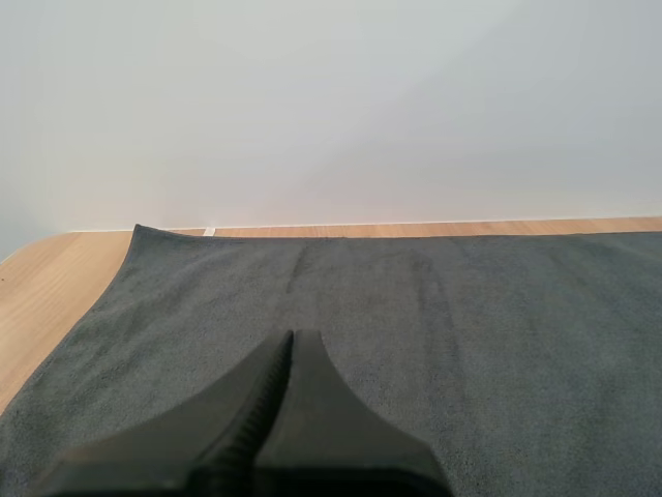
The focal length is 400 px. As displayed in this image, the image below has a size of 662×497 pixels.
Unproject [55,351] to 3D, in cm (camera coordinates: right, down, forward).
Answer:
(-22.2, 8.3, 31.3)

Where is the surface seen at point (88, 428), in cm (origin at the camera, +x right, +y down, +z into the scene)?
(-15.8, 11.6, 25.3)

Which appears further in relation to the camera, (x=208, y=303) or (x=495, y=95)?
(x=495, y=95)

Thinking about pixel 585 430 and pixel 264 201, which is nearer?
pixel 585 430

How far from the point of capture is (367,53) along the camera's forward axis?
392 mm

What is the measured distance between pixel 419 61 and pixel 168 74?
0.824ft

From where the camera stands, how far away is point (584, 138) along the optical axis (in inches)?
17.42

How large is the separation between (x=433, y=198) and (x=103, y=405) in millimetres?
382

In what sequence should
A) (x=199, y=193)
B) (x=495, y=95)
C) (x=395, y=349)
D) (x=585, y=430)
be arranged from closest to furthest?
(x=585, y=430) → (x=395, y=349) → (x=495, y=95) → (x=199, y=193)

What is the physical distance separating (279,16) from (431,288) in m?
0.292

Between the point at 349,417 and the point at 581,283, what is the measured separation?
1.272 ft

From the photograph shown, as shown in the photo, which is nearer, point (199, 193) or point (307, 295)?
point (307, 295)

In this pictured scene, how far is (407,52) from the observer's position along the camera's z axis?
15.45 inches

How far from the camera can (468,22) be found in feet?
1.243

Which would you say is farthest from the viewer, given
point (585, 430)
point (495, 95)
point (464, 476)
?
point (495, 95)

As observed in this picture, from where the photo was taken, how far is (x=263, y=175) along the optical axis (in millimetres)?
462

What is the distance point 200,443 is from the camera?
57 mm

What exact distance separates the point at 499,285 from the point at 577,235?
15.1 cm

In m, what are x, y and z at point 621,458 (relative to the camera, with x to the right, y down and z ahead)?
(0.165, 0.123, 0.232)

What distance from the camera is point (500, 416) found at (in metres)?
0.255

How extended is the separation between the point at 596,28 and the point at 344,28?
0.795 feet

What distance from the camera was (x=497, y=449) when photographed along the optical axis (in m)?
0.235

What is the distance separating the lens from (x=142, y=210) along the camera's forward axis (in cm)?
48.3
